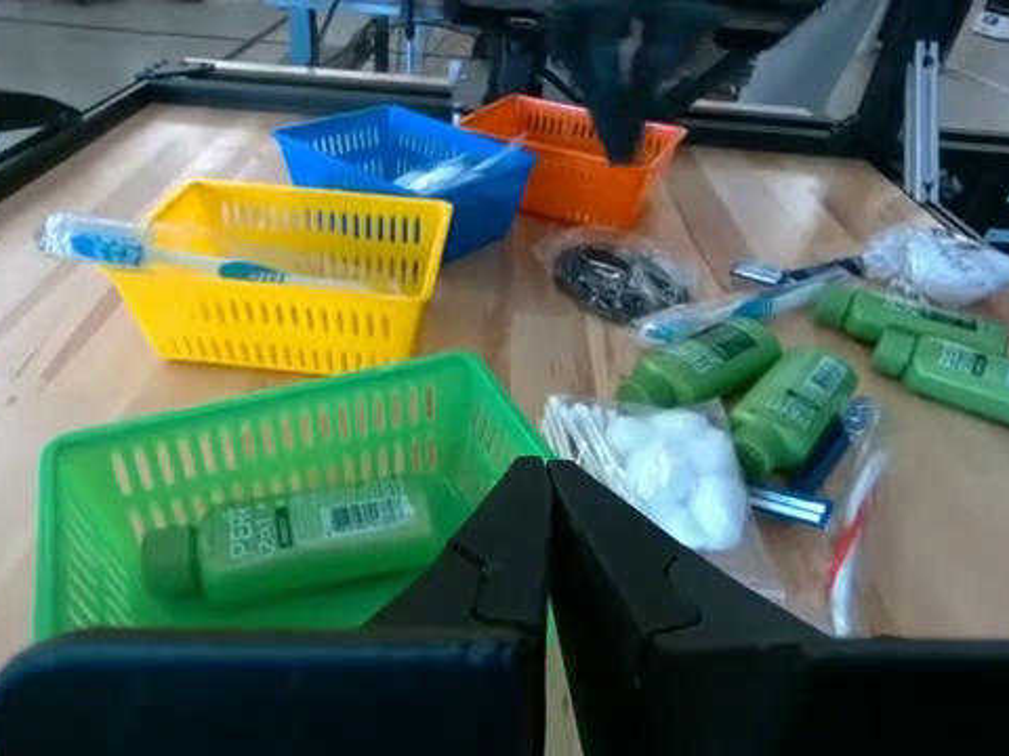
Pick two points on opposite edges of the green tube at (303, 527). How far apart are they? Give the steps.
Actual size ≈ 3.3 cm
Opposite edges: (297, 494), (314, 587)
Size in the image = √((314 - 297)² + (587 - 494)²) = 95 px
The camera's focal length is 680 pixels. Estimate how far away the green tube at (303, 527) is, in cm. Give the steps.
Distance = focal length × actual size / size in the image = 680 × 3.3 / 95 = 23.6 cm
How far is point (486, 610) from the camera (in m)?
0.061
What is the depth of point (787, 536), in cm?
28.6
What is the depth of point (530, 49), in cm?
64.7
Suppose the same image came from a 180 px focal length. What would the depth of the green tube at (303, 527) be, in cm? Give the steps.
Distance = focal length × actual size / size in the image = 180 × 3.3 / 95 = 6.3 cm
